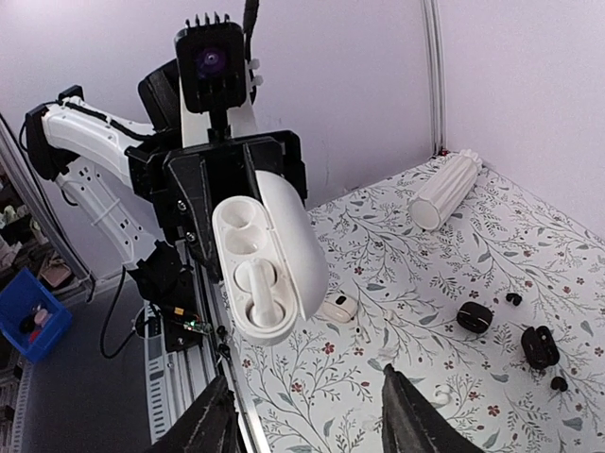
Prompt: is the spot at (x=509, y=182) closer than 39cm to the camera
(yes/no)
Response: No.

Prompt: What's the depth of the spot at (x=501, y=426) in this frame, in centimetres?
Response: Estimated at 29.5cm.

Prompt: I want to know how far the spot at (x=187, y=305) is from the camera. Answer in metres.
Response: I'd estimate 0.555m.

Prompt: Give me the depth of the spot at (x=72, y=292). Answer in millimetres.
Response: About 683mm from the camera.

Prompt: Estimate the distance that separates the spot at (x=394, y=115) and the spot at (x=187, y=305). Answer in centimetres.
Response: It's about 66.8cm.

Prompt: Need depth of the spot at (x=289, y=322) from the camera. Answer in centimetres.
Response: That's 10.8cm.

